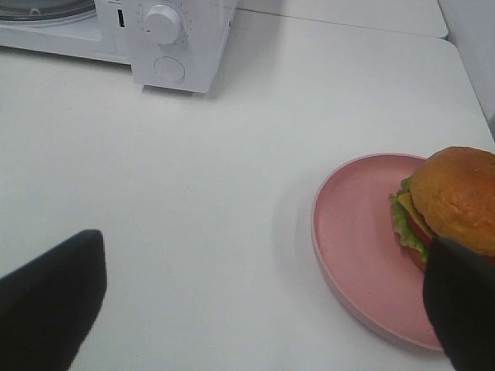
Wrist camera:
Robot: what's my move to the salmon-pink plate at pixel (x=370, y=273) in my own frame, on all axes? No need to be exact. Right: 92 millimetres / down: 160 millimetres / forward: 209 millimetres
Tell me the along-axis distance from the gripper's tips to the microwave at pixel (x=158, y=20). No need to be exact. About 352 millimetres
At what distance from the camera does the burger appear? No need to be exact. About 339 millimetres
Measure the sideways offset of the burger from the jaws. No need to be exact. Right: 159 millimetres
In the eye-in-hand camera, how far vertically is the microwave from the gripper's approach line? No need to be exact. Up: 45 millimetres
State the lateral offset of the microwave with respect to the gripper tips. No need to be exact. Left: 107 millimetres
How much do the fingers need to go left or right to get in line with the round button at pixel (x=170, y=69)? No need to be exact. Left: 109 millimetres
